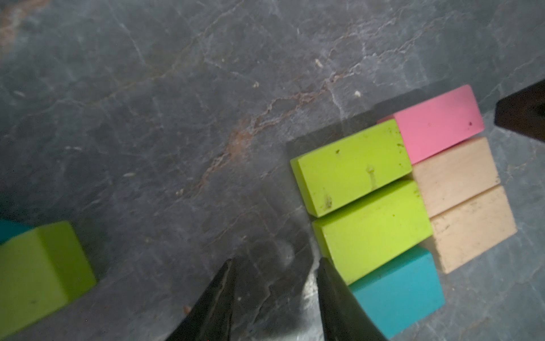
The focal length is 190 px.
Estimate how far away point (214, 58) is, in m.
0.10
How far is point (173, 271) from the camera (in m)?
0.09
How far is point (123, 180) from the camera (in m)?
0.09
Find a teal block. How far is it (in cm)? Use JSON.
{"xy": [398, 289], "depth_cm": 9.9}
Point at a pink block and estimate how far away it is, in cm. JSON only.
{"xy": [436, 124], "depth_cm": 11.1}
